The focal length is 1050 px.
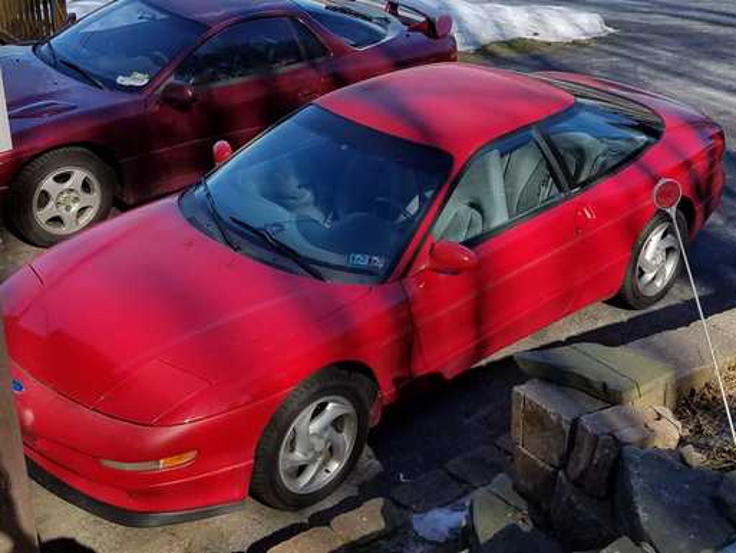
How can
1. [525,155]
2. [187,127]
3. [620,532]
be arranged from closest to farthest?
[620,532], [525,155], [187,127]

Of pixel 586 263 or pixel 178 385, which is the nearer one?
pixel 178 385

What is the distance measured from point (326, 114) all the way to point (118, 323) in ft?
5.98

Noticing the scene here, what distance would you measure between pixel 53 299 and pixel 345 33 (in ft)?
13.9

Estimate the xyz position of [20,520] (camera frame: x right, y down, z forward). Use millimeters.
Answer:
(-1109, 780, 3360)

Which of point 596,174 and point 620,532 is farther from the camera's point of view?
point 596,174

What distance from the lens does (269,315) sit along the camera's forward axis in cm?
463

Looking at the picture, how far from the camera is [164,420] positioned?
13.8 feet

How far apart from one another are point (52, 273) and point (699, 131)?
3969 millimetres

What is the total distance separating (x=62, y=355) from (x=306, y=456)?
1.14 metres

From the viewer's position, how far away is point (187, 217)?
17.8ft

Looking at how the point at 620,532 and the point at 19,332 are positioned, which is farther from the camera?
the point at 19,332

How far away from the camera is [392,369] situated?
4.95 m

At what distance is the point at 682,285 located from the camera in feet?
22.3

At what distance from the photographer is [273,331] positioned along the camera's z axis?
15.0 ft

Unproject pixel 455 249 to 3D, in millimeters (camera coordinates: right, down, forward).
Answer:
(408, -127, 4873)

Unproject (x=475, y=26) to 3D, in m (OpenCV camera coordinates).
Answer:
(1.36, -3.16, 13.23)

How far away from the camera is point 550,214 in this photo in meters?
5.53

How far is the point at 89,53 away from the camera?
7.78 metres

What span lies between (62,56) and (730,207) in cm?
517

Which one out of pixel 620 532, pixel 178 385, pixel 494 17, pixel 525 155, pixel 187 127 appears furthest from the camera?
pixel 494 17

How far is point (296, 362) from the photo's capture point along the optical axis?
14.7 feet

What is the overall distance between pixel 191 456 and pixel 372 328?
3.34 feet
